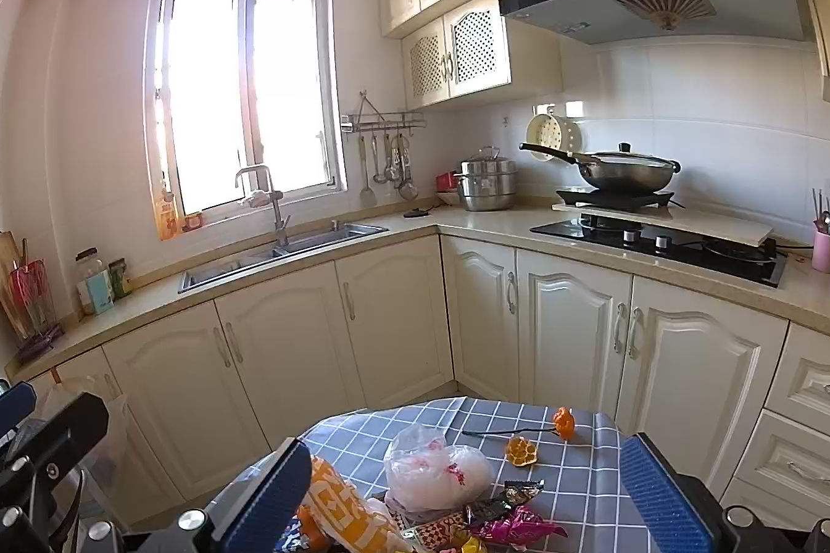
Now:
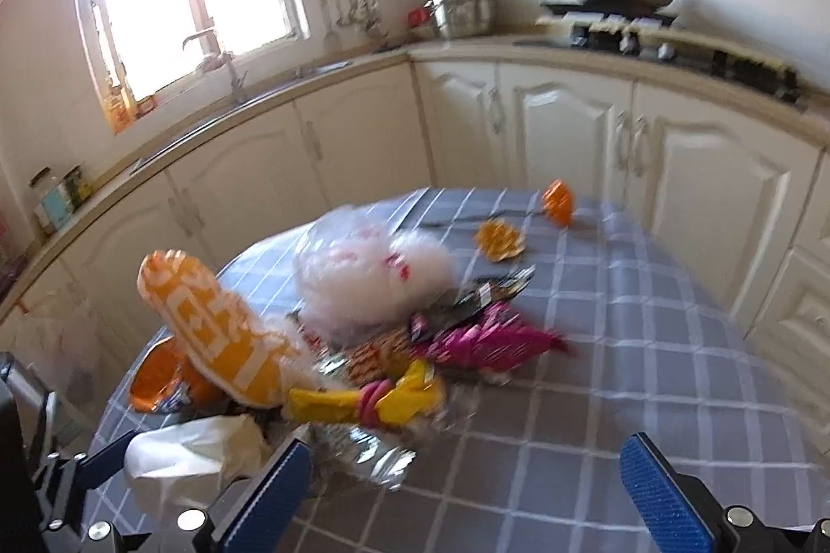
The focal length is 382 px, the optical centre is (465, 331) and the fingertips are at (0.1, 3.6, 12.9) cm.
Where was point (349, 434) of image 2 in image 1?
out of view
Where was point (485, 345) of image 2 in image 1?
[515, 531]
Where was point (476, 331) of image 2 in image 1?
[509, 522]
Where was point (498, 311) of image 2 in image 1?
[522, 511]
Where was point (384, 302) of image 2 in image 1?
[447, 497]
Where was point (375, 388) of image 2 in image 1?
out of view
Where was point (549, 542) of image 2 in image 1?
out of view
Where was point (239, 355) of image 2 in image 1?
[359, 528]
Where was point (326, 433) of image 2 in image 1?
out of view
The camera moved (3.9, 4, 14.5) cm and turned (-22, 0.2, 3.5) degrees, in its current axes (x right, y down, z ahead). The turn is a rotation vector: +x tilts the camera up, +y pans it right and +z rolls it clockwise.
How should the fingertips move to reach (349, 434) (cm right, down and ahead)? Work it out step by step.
Same point in image 1: out of view, so can't triangulate
Depth ≈ 17.3 cm
Right of the camera ≈ -5.6 cm
Down from the camera ≈ 4.9 cm
From the fingertips = (right, down, depth) - fingertips = (-5.6, 4.9, 17.3) - (0.1, 3.6, 12.9) = (-5.7, 1.3, 4.4) cm
Between the fingers? no
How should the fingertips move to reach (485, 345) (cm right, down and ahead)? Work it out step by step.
Same point in image 1: (515, 531)
Lens distortion: too large to triangulate
Depth ≈ 19.8 cm
Right of the camera = (x - centre x) * depth / focal length = (485 - 465) * 19.8 / 382 = 1.0 cm
Down from the camera = (y - centre y) * depth / focal length = (345 - 331) * 19.8 / 382 = 0.7 cm
From the fingertips = (right, down, depth) - fingertips = (1.0, 0.7, 19.8) - (0.1, 3.6, 12.9) = (0.9, -2.9, 6.9) cm
Between the fingers? no
